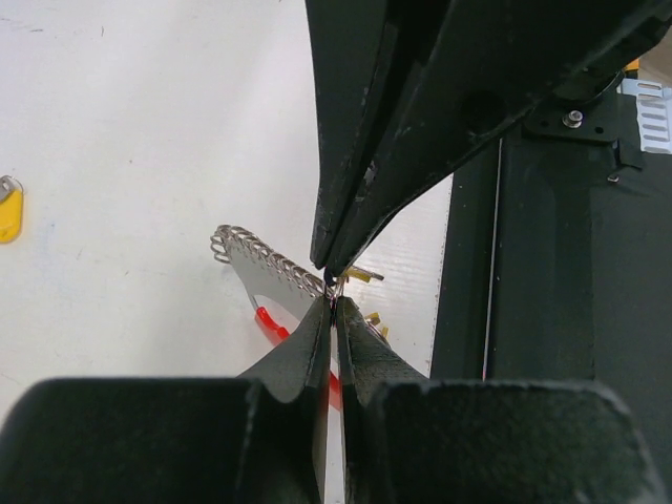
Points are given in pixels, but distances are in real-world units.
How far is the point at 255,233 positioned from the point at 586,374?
0.24 meters

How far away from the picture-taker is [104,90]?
1.200ft

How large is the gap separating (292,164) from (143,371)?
185 mm

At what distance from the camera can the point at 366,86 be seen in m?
0.08

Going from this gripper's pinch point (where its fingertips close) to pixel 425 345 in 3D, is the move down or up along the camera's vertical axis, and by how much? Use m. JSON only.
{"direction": "down", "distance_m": 0.040}

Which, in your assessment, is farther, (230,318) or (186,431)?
(230,318)

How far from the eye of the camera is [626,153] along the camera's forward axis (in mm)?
306

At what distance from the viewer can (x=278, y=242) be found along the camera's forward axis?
30.2 centimetres

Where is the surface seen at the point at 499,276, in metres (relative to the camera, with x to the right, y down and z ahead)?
(0.111, 0.012, 0.283)

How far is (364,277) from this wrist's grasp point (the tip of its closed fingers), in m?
0.14

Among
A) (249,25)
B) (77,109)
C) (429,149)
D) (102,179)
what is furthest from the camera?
(249,25)

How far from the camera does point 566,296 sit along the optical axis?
0.895 ft

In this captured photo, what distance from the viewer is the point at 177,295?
0.959ft

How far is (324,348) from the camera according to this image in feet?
0.34

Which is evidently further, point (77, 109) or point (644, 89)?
point (77, 109)

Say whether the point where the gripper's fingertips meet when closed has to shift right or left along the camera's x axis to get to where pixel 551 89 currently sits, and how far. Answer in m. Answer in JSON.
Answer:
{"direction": "right", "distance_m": 0.033}

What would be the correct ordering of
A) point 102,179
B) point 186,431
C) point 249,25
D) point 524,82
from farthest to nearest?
point 249,25, point 102,179, point 524,82, point 186,431

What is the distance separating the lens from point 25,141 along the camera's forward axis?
35.1cm

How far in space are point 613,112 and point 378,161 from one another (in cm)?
31.7

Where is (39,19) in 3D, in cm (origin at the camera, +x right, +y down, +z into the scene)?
(-29.6, -23.7, 40.4)

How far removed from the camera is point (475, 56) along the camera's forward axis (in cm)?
6.2

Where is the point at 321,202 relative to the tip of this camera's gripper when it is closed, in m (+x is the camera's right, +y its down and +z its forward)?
(-0.003, -0.033, -0.036)

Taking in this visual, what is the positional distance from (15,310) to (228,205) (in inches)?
6.70

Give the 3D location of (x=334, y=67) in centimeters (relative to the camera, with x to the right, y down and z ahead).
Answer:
(-0.1, -3.7, 8.1)

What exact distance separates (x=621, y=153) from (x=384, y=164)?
0.30 meters
